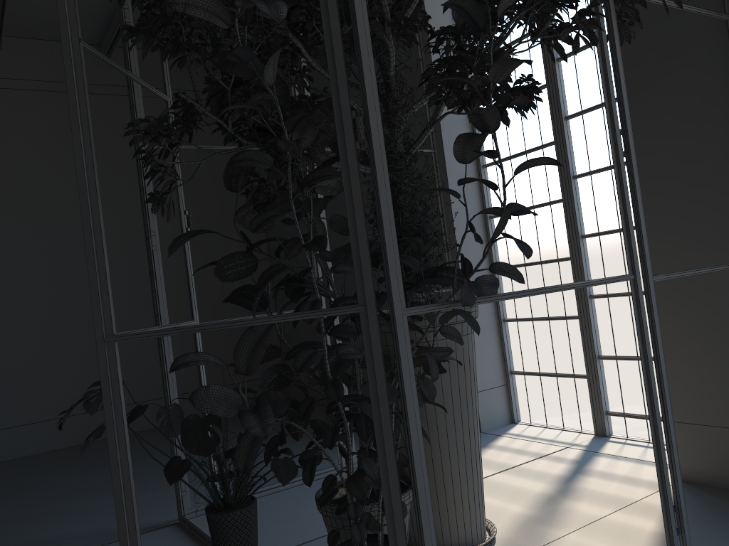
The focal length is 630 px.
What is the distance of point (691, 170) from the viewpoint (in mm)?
3143

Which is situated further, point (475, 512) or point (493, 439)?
point (493, 439)

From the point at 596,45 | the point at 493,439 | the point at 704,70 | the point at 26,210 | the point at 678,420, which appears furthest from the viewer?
the point at 26,210

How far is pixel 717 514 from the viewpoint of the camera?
9.39 ft

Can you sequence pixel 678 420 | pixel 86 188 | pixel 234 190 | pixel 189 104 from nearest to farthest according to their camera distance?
pixel 86 188 < pixel 189 104 < pixel 234 190 < pixel 678 420

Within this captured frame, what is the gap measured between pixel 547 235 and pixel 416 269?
2491mm

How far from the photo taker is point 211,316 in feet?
24.5

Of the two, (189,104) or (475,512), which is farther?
(475,512)

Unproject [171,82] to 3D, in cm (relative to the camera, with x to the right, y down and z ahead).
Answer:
(-228, -226, 747)

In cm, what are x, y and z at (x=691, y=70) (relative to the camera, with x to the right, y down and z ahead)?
(160, -99, 310)

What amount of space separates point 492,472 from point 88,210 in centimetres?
296

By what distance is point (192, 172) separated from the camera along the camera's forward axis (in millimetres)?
7506

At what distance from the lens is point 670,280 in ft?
10.8

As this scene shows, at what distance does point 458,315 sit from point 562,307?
2.13 m

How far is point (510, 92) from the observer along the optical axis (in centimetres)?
232

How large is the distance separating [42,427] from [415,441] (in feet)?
19.4

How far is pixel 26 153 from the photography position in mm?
6574

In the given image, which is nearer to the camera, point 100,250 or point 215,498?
point 100,250

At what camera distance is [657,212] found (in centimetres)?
331

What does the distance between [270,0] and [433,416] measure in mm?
1855

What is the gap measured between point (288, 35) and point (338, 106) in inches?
31.5

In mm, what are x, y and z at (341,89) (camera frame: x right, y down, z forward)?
(-64, -510, 1748)

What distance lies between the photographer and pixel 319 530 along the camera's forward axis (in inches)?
129
